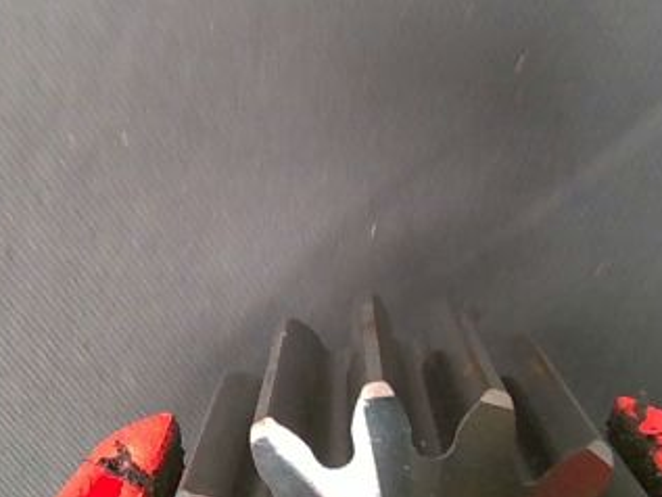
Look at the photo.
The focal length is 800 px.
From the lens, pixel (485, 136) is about 12.8 cm away.
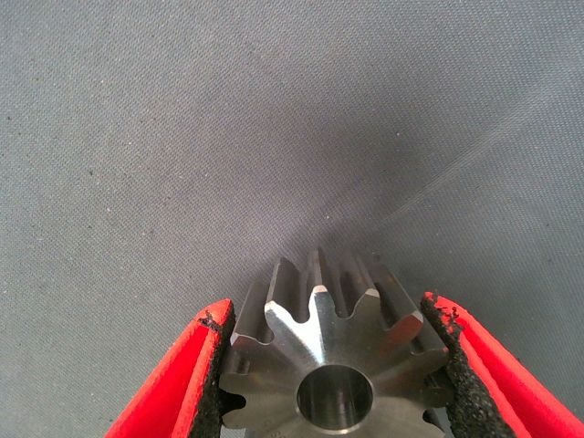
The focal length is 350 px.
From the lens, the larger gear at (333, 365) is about 7.2 cm away.
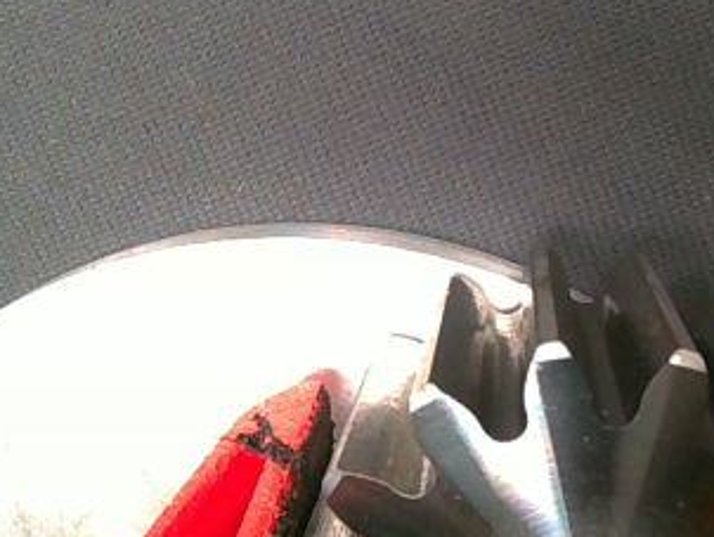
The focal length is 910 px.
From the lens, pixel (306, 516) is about 8.4 cm away.
